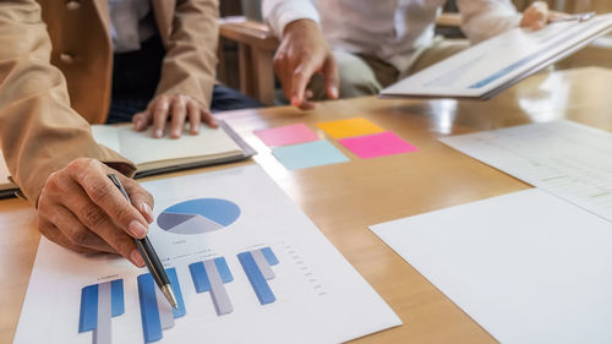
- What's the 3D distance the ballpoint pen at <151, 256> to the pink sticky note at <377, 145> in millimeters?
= 307
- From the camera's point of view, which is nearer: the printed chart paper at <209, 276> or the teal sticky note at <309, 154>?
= printed chart paper
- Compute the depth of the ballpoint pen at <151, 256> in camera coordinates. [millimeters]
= 388
